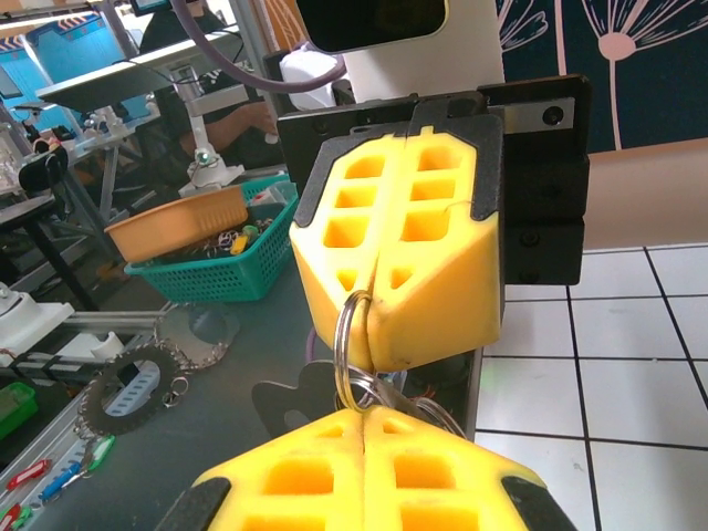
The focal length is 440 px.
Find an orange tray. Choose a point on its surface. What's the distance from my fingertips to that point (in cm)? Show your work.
Where the fingertips would meet: at (363, 431), depth ~ 9.3 cm
Orange tray: at (177, 227), depth ~ 67.6 cm
Forward = object depth - fingertip depth = 67.6 - 9.3 = 58.3 cm
Right of the fingertips ~ -27.5 cm
Down from the fingertips ~ -10.1 cm
Total distance = sqrt(forward**2 + right**2 + down**2) = sqrt(58.3**2 + (-27.5)**2 + (-10.1)**2) = 65.2 cm
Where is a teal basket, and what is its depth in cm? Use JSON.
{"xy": [238, 271], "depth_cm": 68.4}
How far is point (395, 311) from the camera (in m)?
0.09
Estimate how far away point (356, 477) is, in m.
0.06
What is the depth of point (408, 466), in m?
0.07
